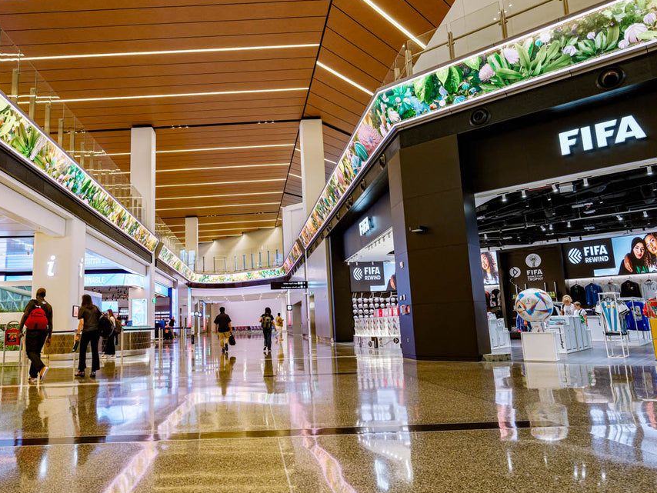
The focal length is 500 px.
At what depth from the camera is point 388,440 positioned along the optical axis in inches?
142

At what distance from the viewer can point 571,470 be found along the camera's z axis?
2898 millimetres

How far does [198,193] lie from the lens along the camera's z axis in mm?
31941

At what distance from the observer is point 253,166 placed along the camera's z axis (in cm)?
2772

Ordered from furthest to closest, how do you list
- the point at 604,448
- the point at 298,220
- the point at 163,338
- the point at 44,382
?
1. the point at 298,220
2. the point at 163,338
3. the point at 44,382
4. the point at 604,448

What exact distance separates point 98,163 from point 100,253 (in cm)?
342

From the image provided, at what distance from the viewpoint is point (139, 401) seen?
5.65 m

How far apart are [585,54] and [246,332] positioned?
40612 mm

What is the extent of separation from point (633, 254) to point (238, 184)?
20445 millimetres

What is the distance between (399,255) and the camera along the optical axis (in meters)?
11.8

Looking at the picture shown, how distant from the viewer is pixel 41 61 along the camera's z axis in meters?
14.0

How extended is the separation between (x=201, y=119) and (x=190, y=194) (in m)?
12.3

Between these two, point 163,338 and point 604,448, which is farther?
point 163,338

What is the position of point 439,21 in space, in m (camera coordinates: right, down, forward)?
(2.94, -6.26, 14.38)

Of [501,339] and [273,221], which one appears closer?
[501,339]

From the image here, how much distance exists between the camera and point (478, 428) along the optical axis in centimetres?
399

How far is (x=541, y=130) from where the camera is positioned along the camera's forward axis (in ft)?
34.7

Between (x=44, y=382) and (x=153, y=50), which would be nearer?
(x=44, y=382)

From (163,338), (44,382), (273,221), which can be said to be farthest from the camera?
(273,221)

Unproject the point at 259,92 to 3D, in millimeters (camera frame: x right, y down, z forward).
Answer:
(-2722, -5849, 18632)

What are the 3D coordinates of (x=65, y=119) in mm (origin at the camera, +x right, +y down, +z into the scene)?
(-7452, -3596, 13040)

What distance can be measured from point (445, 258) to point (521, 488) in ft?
27.2

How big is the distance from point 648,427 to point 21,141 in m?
11.8
